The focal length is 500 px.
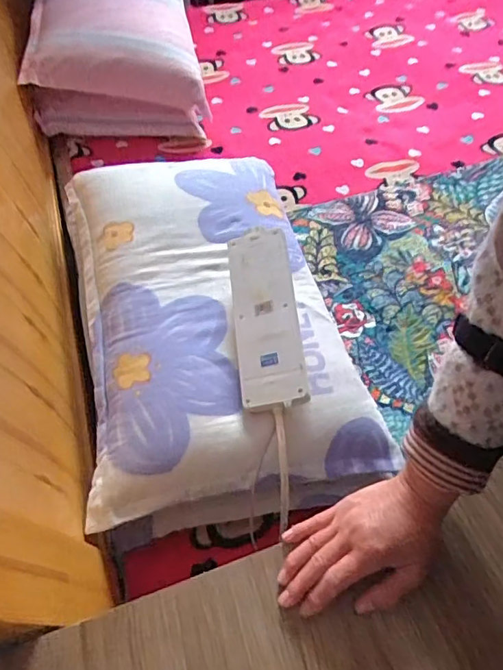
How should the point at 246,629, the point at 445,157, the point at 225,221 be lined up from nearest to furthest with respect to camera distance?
the point at 246,629 → the point at 225,221 → the point at 445,157

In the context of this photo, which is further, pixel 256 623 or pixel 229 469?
pixel 229 469

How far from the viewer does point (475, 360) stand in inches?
15.67

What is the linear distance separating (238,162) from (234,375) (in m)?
0.527

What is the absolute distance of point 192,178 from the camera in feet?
3.159

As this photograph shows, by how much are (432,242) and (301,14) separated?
1.310 metres

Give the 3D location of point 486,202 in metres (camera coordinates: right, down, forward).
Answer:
(0.562, -0.317, 1.204)

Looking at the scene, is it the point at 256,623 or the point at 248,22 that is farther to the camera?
the point at 248,22

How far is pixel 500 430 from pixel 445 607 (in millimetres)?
172

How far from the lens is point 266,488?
26.86 inches

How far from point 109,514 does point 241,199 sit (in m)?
0.610

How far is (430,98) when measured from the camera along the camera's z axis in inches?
60.51

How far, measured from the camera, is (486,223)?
3.814ft

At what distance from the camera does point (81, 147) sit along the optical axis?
1289mm

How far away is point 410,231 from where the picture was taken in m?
1.168

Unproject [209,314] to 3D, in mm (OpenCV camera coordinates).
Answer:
(-66, -32, 790)

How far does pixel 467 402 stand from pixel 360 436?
31.8 cm

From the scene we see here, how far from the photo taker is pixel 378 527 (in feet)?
1.436

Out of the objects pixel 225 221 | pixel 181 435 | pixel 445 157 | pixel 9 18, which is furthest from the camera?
pixel 445 157

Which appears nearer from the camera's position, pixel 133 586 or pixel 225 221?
pixel 133 586

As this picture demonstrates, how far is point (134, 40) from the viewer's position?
120.1cm

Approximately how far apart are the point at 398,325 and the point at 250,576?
65.1 centimetres

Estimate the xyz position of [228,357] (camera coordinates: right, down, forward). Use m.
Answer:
(-0.034, 0.034, 0.745)
